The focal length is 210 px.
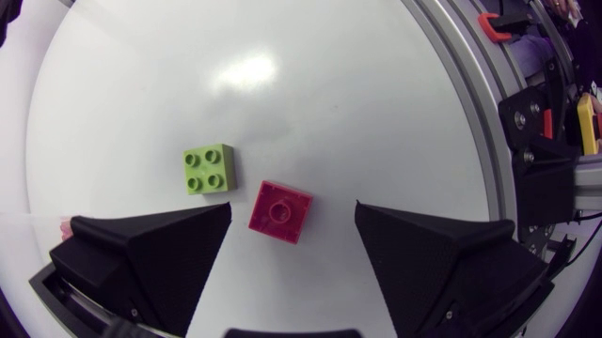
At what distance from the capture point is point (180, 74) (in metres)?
0.163

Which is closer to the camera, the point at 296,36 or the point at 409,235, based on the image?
the point at 409,235

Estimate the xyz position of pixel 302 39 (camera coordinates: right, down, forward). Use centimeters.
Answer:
(0.8, -9.1, 15.5)

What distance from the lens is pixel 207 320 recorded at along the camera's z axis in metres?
0.143

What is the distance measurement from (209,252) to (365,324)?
0.152 metres

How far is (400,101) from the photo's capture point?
0.144 metres

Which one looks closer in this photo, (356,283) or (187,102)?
(356,283)

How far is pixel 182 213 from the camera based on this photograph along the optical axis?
0.070 metres

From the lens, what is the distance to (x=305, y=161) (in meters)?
0.147

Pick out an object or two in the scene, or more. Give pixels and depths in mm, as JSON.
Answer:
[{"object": "green brick", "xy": [209, 169], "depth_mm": 134}, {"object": "red brick", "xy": [280, 211], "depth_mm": 129}, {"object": "table", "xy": [283, 85], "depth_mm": 153}]

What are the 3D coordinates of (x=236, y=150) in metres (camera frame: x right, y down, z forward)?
(-0.041, -0.002, 0.152)

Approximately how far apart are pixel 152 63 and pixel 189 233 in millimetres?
188

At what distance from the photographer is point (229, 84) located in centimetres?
15.7

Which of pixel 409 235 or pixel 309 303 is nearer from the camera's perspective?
pixel 409 235

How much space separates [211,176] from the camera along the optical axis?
0.436ft

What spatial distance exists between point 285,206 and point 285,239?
0.021 metres

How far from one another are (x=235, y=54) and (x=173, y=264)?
157mm

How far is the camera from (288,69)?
0.504 feet
